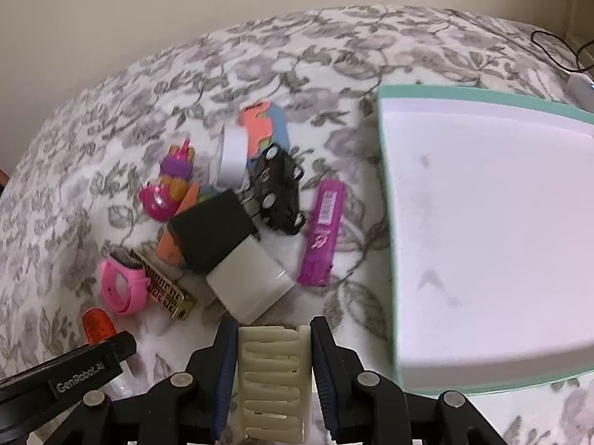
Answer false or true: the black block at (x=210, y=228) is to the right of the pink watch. true
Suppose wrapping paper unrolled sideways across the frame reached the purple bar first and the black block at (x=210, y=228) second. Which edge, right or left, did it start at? right
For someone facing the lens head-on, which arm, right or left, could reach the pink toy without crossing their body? right
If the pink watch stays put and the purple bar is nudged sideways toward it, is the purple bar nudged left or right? left
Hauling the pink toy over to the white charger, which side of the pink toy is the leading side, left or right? right
